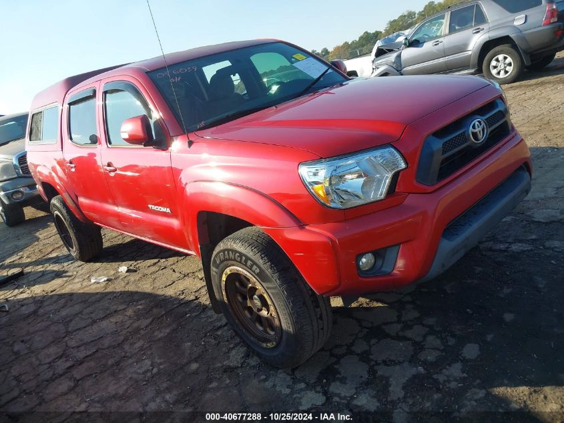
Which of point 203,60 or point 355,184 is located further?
point 203,60

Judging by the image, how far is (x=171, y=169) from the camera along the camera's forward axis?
2.83 m

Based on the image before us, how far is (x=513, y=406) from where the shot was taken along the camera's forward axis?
1.97 m

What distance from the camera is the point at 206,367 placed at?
2.78 m

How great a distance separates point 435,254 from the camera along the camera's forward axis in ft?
6.99

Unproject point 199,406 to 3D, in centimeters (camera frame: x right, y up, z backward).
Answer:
(-45, -107, -246)

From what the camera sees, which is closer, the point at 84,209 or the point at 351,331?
the point at 351,331

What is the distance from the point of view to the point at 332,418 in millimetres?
2174

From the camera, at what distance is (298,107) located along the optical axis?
275 cm

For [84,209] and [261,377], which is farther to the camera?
[84,209]

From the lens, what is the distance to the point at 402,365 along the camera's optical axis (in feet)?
7.86

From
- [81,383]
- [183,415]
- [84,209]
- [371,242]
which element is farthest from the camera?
[84,209]

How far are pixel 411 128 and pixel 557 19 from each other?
23.6 ft

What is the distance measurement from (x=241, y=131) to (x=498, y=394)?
1863 millimetres

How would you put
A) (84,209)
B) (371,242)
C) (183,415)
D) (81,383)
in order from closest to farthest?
(371,242) < (183,415) < (81,383) < (84,209)

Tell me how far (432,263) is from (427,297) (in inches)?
35.6

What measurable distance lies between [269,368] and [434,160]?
1518 mm

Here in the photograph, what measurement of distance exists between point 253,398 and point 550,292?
1.84 meters

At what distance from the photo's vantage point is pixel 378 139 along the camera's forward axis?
83.2 inches

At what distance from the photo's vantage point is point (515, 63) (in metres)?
8.23

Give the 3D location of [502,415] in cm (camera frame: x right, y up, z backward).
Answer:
(96, -88, -195)

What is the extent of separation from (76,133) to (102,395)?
247 cm

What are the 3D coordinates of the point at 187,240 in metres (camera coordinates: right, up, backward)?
(-0.63, -0.20, -3.01)
